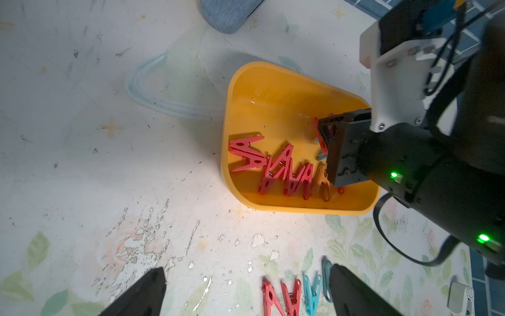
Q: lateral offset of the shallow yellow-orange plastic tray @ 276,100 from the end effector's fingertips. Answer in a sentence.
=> Seen from the wrist camera, the shallow yellow-orange plastic tray @ 276,100 is offset from the fingertips by 4.5 cm right.
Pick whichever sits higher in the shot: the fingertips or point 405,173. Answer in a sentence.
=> Point 405,173 is higher in the shot.
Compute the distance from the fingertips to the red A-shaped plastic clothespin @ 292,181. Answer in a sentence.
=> The separation between the fingertips and the red A-shaped plastic clothespin @ 292,181 measures 19.5 cm.
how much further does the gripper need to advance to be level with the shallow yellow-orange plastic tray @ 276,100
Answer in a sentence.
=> Counting only the direction the gripper points, the shallow yellow-orange plastic tray @ 276,100 is ahead of the jaw tips by 22.7 cm.
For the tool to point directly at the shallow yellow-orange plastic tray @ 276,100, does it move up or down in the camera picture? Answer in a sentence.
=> To line up on the shallow yellow-orange plastic tray @ 276,100, the camera view shows the gripper should go up.
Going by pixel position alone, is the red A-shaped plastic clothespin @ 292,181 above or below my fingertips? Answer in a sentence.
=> In the photo, the red A-shaped plastic clothespin @ 292,181 is above the fingertips.
